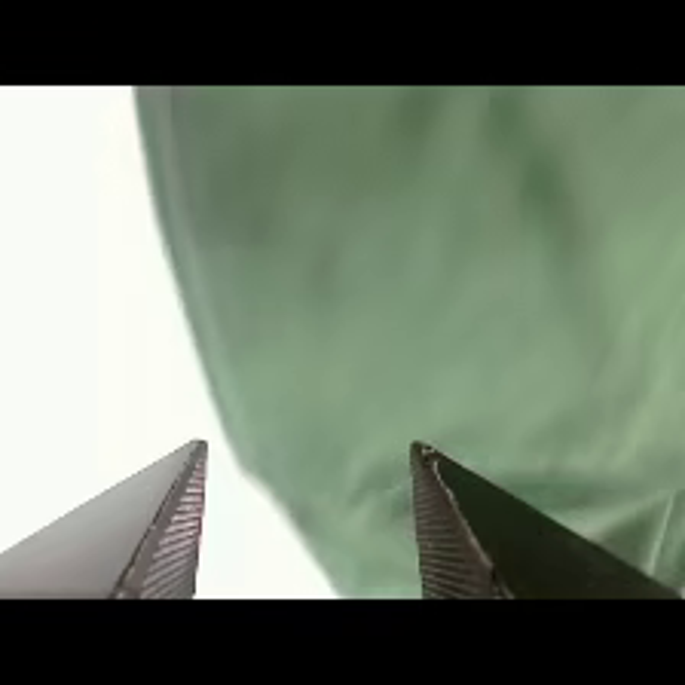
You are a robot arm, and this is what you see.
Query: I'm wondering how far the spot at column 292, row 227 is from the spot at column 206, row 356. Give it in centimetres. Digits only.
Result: 4
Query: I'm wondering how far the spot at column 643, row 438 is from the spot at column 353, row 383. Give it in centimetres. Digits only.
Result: 13
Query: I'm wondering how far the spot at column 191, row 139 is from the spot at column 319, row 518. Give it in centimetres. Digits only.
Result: 13
